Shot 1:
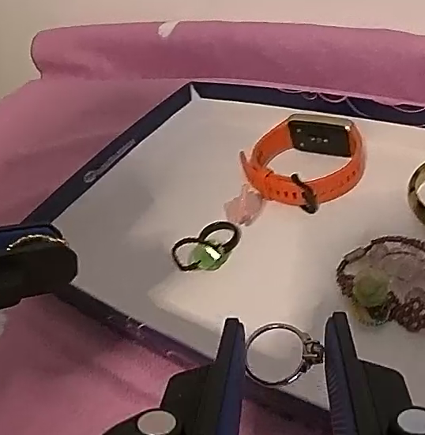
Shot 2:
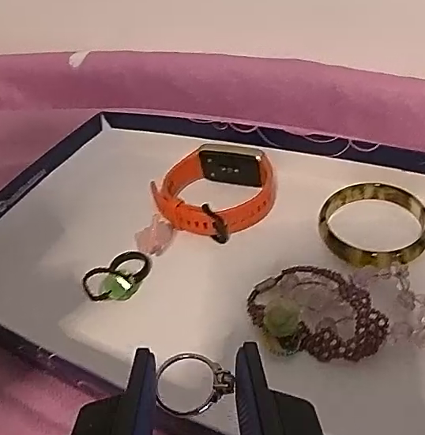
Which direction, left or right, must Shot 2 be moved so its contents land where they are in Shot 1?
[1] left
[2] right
2
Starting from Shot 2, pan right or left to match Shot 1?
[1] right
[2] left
2
